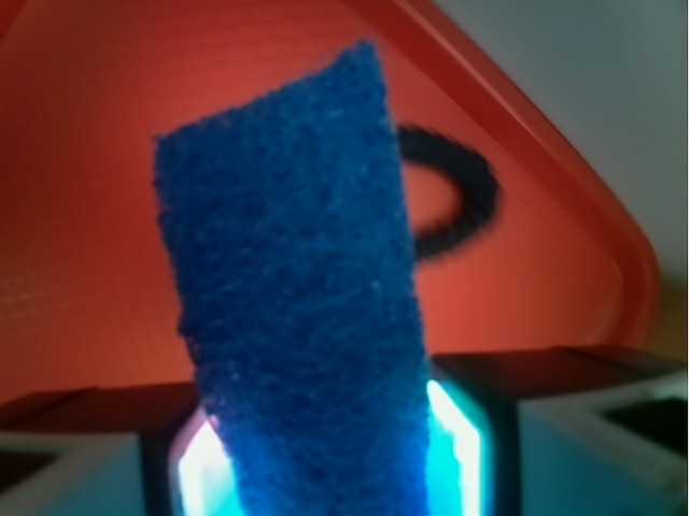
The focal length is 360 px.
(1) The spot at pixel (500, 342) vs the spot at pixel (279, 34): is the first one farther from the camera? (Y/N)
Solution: Y.
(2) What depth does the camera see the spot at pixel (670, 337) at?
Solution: 19.8 centimetres.
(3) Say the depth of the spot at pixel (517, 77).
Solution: 15.6 centimetres.
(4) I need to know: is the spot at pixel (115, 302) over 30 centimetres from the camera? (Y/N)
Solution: N.
